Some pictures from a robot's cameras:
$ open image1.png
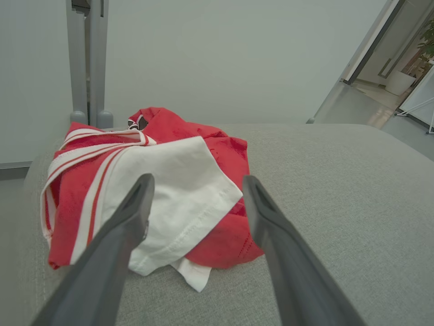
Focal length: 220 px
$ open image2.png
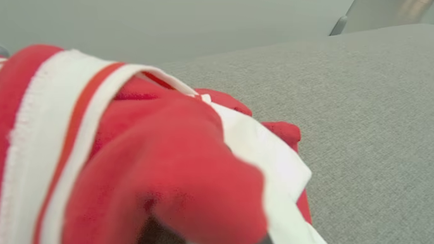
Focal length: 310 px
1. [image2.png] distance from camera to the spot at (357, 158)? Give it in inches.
10.4
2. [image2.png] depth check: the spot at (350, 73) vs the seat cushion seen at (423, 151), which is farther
spot at (350, 73)
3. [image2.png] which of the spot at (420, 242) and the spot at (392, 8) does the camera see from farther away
spot at (392, 8)
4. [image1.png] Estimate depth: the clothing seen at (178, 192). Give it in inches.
7.1
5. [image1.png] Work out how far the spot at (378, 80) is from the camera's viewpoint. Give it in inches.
149.7
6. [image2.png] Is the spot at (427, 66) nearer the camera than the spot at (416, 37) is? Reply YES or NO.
YES
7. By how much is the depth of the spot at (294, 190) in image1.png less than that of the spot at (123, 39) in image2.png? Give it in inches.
8.1
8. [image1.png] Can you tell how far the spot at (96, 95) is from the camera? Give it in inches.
21.5
